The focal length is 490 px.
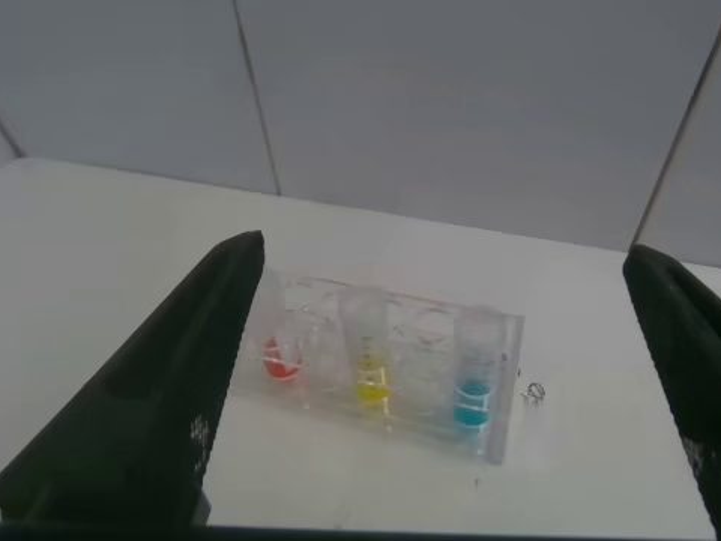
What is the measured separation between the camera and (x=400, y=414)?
1.242 feet

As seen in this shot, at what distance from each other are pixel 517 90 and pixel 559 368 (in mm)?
239

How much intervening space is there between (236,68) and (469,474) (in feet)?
1.400

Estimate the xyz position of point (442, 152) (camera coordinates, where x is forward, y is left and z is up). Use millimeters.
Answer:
(475, -82, 116)

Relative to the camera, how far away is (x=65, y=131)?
0.643m

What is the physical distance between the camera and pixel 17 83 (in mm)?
613

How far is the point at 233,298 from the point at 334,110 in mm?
416

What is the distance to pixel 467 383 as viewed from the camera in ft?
1.052

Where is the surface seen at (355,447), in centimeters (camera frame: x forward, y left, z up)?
(36.4, 0.3, -13.2)

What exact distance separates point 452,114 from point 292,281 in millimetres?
221

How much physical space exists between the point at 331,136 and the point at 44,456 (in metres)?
0.469

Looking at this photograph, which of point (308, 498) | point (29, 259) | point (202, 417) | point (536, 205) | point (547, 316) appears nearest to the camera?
point (202, 417)

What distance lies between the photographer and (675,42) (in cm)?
34.3

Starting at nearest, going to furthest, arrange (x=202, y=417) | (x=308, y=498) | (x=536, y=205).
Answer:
(x=202, y=417)
(x=308, y=498)
(x=536, y=205)

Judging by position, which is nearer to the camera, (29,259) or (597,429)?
(597,429)

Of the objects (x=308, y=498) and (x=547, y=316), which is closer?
(x=308, y=498)

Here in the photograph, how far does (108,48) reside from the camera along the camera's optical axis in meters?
0.532

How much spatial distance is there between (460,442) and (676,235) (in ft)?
0.968

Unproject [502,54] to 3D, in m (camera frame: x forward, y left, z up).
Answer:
(0.394, -0.118, 0.178)

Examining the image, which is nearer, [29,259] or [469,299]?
[469,299]

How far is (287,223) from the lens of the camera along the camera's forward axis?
1.820ft

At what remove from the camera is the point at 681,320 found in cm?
8.9

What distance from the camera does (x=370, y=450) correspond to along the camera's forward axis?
36.2 centimetres
